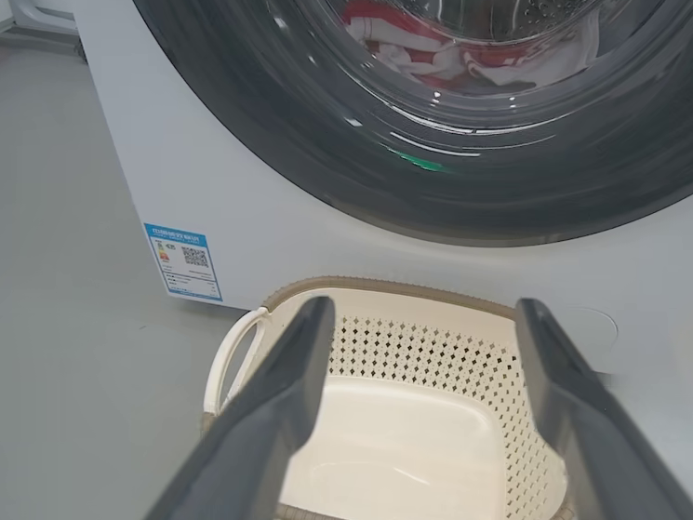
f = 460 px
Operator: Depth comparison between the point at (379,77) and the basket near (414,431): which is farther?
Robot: The basket near (414,431).
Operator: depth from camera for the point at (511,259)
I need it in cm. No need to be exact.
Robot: 44 cm.
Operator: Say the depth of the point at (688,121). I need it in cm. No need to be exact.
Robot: 28 cm.
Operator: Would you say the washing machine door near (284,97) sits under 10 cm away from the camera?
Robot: No.
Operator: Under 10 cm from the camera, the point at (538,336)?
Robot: Yes.
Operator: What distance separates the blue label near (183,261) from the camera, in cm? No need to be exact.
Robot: 55 cm.
